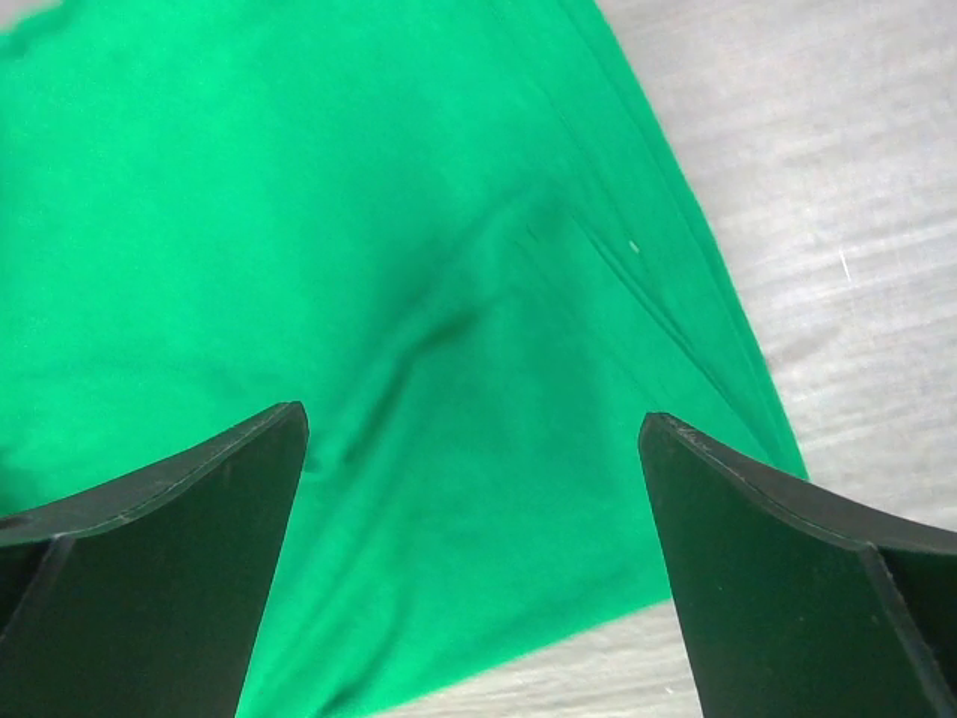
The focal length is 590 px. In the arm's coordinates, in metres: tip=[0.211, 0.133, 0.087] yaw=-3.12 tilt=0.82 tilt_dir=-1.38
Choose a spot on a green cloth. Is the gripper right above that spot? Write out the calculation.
Green cloth: pixel (410, 217)
Spot straight below the gripper: (509, 391)
Offset right in the picture ≈ -0.039 m
Offset up in the picture ≈ 0.066 m
Picture right, in the arm's axes = (cos(yaw), sin(yaw)) = (cos(-3.12), sin(-3.12)) = (-1.000, -0.022)
Picture up, in the arm's axes = (-sin(yaw), cos(yaw)) = (0.022, -1.000)
Move = offset right * picture right + offset up * picture up = -0.039 * (-1.000, -0.022) + 0.066 * (0.022, -1.000) = (0.040, -0.065) m
Goal = tip + move = (0.211, 0.133) + (0.040, -0.065) = (0.251, 0.068) m
Distance to move = sqrt(0.040^2 + (-0.065)^2) = 0.076 m
Lined up (within 0.02 m)? 0.076 >= 0.02, so no
